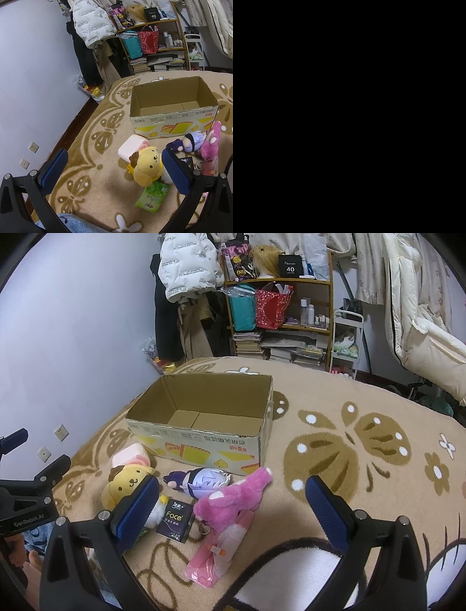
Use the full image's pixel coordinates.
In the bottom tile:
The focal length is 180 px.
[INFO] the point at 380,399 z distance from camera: 15.3 in
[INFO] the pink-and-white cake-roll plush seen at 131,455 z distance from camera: 11.6 in
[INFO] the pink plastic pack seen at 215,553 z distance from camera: 7.8 in
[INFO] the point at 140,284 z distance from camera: 34.6 in
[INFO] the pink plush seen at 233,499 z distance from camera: 8.2 in
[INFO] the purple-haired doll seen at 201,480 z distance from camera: 9.6 in
